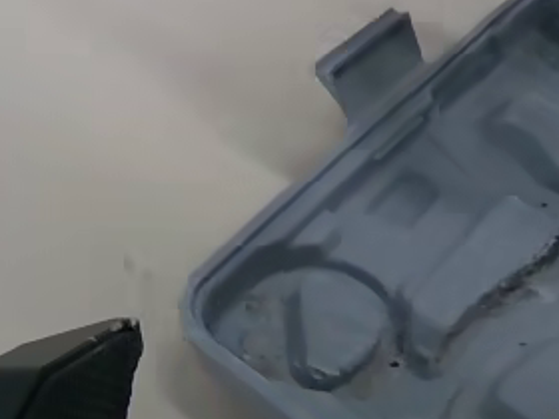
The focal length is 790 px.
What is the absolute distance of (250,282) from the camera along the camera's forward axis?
211mm

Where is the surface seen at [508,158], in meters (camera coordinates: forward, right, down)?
(0.254, 0.074, -0.017)

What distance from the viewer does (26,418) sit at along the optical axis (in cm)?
6.9

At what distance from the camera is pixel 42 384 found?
0.073 meters

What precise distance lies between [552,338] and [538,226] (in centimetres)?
3.4

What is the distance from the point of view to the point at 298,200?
219mm

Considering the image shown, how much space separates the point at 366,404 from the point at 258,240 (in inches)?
2.02

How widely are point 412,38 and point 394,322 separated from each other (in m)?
0.110

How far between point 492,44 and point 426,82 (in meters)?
0.035

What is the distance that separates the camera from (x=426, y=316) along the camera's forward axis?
0.201 meters

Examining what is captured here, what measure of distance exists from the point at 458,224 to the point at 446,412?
0.202ft

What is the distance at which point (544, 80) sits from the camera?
0.282 meters

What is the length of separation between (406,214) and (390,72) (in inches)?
2.24

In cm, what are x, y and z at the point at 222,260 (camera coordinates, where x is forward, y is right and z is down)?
(20.3, -1.5, 1.3)

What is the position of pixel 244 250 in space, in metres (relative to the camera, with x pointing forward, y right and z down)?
(0.207, -0.009, 0.011)

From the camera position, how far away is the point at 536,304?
8.28 inches

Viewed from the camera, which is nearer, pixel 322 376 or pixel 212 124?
pixel 322 376

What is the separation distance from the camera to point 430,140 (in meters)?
0.251

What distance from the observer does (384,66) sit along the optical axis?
262 millimetres

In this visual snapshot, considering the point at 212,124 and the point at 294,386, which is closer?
the point at 294,386
